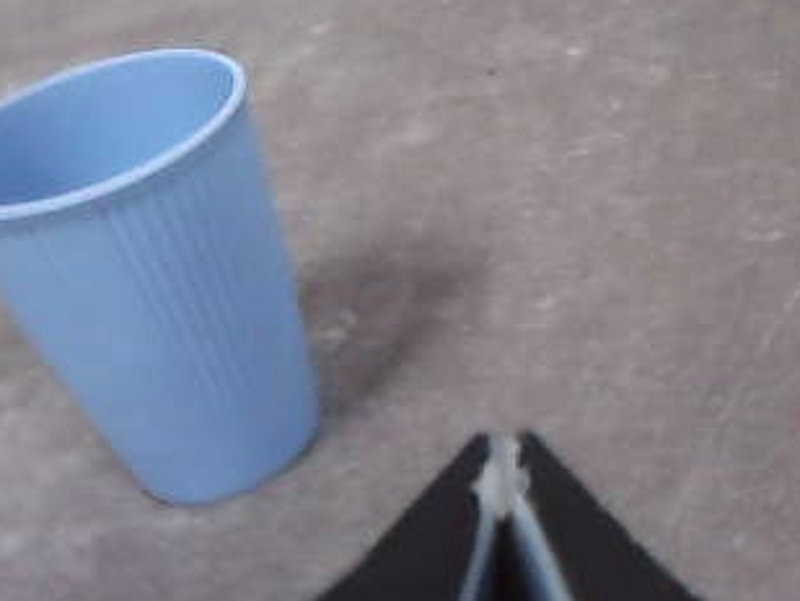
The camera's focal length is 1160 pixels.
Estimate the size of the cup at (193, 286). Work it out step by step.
Physical span ≈ 12.4 cm
Endpoints: (46, 80), (307, 444)
Span in the image = √((307 − 46)² + (444 − 80)²) = 448 px
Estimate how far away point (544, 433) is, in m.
0.317
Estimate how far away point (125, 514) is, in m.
0.330
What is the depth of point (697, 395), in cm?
31.5
